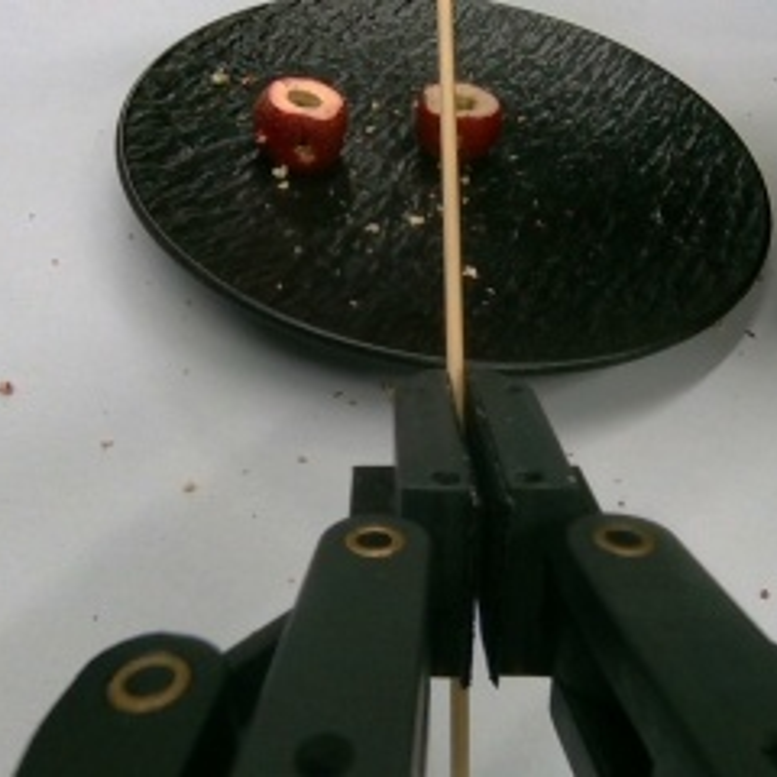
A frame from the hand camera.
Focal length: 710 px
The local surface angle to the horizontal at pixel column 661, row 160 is 17 degrees.
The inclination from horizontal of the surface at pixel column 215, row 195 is 16 degrees.
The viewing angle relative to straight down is 39 degrees.
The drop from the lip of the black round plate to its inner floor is 14 millimetres.
